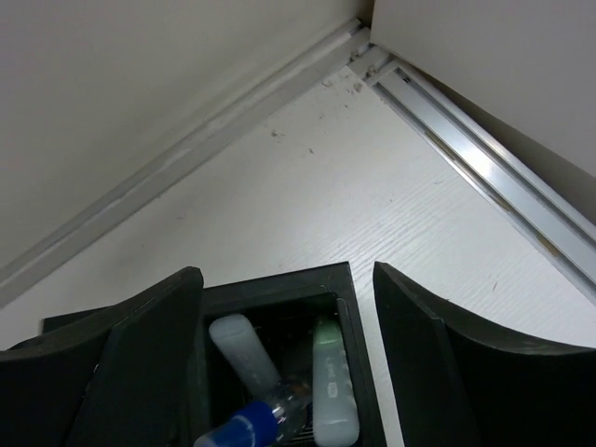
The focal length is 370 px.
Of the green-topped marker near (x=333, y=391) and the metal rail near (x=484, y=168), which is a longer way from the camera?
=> the metal rail
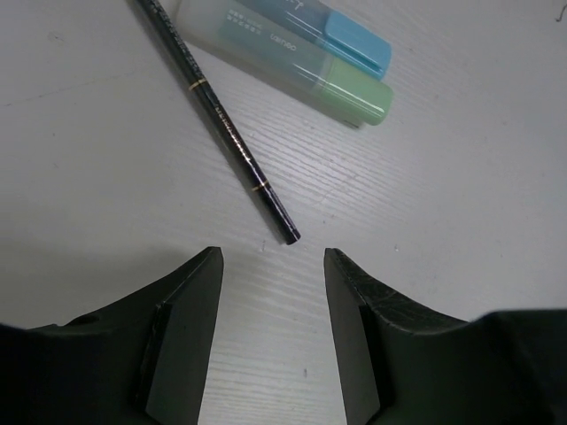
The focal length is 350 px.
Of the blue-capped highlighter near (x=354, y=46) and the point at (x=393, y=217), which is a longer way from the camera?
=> the point at (x=393, y=217)
